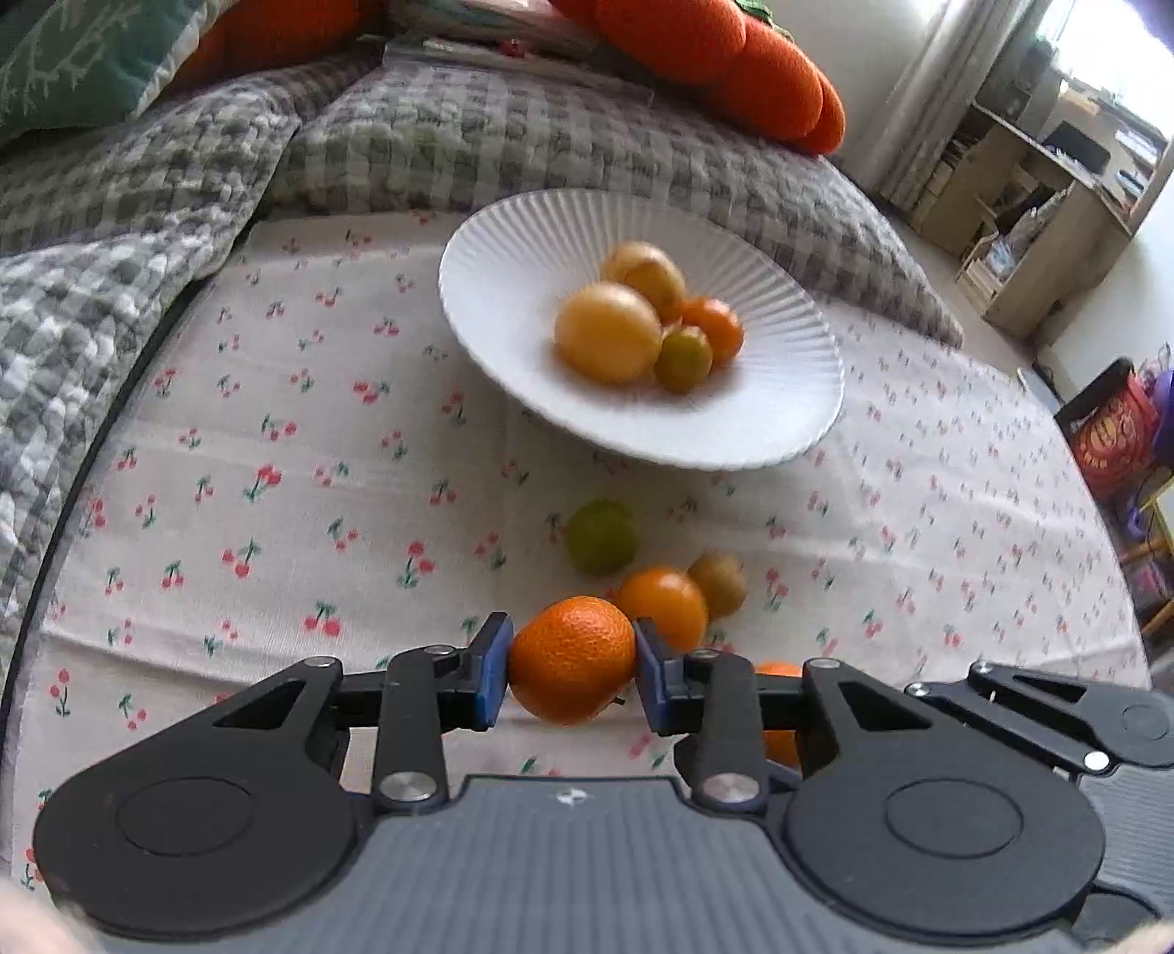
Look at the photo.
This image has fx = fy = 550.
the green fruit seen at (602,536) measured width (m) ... 0.027
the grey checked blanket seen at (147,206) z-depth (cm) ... 22.5
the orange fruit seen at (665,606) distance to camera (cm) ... 18.3
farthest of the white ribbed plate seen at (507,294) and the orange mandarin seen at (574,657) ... white ribbed plate
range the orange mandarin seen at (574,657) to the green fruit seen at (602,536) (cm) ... 8.2
